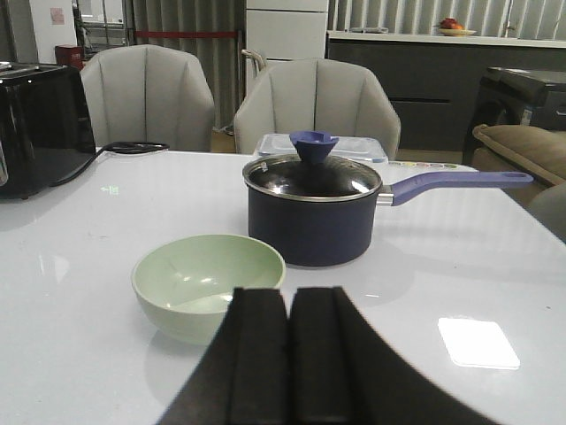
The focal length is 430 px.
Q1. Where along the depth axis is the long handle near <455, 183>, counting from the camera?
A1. 526mm

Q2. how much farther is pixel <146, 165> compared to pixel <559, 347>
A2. 418mm

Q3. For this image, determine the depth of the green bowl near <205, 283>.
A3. 467mm

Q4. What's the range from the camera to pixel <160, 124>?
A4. 1516mm

